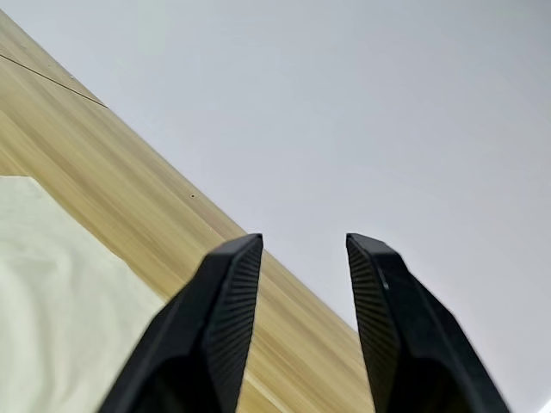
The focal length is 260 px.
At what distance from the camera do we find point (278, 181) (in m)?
0.611

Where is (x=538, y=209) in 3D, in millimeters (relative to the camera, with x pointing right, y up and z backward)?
(553, 24, -551)

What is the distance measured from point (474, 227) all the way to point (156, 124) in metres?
0.767

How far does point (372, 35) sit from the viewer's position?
57.2cm

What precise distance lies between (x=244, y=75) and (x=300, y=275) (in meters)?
0.487

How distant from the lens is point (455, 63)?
1.839ft

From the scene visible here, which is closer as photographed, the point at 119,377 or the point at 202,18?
the point at 119,377

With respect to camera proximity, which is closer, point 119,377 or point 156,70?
point 119,377

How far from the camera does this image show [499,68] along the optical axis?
549 mm

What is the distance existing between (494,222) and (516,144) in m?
0.171

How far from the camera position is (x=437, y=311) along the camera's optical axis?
0.204ft

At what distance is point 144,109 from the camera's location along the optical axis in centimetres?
63.2

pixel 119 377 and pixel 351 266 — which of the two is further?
pixel 351 266

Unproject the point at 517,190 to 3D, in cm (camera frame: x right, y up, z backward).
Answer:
(51.2, 6.5, -55.8)

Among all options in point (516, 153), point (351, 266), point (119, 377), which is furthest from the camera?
point (516, 153)

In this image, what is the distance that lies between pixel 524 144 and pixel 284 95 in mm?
527

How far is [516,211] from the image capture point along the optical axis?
1.829ft

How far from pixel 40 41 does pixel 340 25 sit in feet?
2.443

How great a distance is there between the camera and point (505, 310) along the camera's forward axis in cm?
57.8

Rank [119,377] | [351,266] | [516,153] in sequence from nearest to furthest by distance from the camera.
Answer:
[119,377] → [351,266] → [516,153]

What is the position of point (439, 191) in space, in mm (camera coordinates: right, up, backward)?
(353, 65, -577)

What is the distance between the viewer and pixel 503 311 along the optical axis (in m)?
0.579

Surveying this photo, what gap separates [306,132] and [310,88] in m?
0.100
